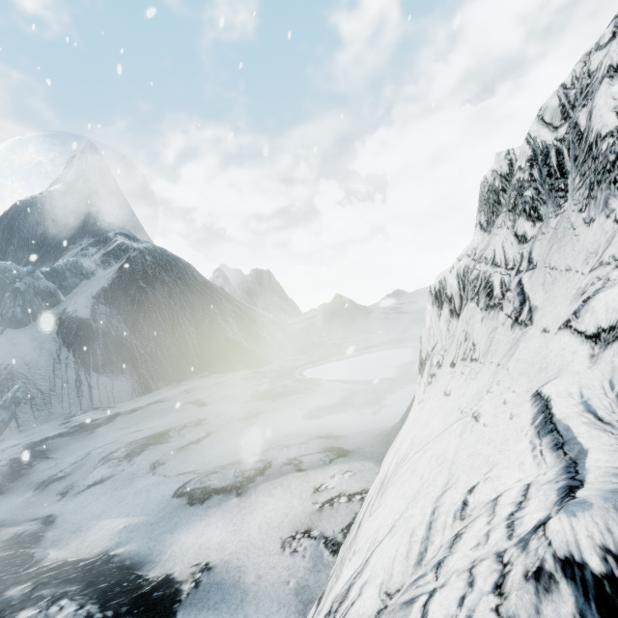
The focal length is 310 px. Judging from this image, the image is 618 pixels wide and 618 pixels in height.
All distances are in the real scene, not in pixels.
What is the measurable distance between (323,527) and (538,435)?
2466 mm

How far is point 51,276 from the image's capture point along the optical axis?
71.6 feet

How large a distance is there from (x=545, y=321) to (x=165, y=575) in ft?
13.3

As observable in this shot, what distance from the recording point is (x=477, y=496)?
1410 millimetres

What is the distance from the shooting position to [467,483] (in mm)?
1505

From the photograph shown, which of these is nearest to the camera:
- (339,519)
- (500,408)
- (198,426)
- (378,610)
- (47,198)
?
(378,610)

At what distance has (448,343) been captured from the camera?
3.04 metres

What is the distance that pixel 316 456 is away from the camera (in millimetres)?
4777

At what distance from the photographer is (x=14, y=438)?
11609 mm

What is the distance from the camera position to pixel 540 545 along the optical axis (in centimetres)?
92

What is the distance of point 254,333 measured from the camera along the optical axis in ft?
75.2

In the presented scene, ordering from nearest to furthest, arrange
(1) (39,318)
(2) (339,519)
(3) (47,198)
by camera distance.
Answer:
(2) (339,519) < (1) (39,318) < (3) (47,198)

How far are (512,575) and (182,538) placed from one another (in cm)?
399

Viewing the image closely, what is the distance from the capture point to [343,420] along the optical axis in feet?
22.3

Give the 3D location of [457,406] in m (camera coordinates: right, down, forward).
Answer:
(1.07, 0.70, 2.23)

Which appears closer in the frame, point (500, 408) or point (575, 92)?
point (500, 408)

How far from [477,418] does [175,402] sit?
490 inches

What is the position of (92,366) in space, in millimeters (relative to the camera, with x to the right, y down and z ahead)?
(-11389, 3019, 16234)

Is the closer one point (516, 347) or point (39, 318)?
point (516, 347)

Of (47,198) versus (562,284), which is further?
(47,198)

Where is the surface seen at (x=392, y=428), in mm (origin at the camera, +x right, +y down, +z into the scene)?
(1395, 1991, 5160)

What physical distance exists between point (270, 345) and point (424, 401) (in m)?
20.1

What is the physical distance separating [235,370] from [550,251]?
59.0 feet
